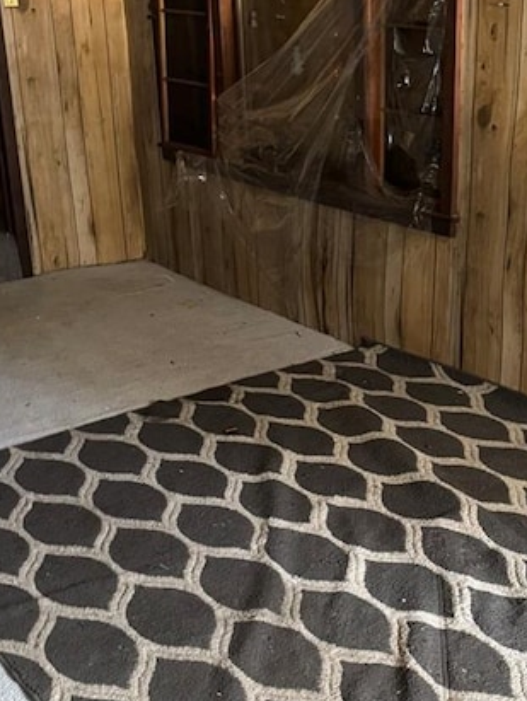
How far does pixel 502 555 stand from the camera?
101 inches

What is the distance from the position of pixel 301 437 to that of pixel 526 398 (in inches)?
30.6

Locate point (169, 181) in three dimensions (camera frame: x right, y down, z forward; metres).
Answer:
(-0.42, -0.76, 4.85)

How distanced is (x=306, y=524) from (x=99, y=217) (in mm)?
2715

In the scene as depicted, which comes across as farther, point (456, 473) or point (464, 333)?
point (464, 333)

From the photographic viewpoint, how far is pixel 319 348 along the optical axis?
400cm

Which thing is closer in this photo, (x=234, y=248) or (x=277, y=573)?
(x=277, y=573)

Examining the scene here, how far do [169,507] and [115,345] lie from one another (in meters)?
1.36

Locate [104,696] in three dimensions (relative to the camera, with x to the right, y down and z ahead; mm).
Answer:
(-313, 687, 2109)

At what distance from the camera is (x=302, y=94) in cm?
381

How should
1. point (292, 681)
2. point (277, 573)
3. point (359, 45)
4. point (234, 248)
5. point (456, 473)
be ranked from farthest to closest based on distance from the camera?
1. point (234, 248)
2. point (359, 45)
3. point (456, 473)
4. point (277, 573)
5. point (292, 681)

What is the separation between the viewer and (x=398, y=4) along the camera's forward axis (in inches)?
136

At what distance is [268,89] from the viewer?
3966mm

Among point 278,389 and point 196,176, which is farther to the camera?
point 196,176

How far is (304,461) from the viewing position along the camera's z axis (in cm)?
307

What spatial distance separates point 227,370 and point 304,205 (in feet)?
2.39

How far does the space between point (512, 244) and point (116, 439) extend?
138 cm

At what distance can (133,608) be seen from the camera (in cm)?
240

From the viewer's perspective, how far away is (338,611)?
7.74 ft

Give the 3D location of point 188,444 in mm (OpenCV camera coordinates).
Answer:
(-223, 284, 3211)

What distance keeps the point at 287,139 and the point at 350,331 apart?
2.47 ft

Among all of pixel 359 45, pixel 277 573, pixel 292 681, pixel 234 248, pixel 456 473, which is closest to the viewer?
pixel 292 681

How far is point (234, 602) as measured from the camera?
7.89ft
